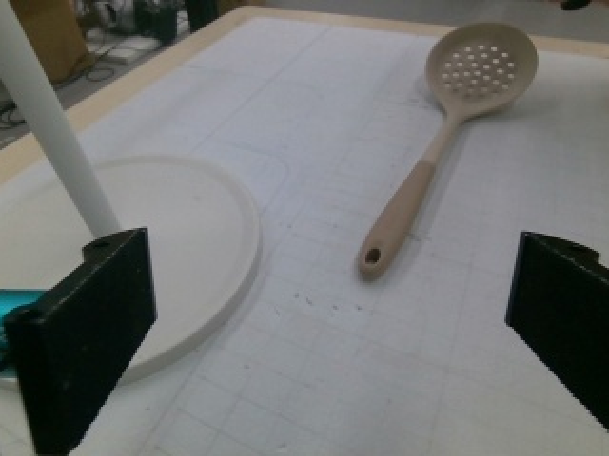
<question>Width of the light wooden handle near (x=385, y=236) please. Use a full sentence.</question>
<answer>The physical width of the light wooden handle near (x=385, y=236) comes out to 22 mm.</answer>
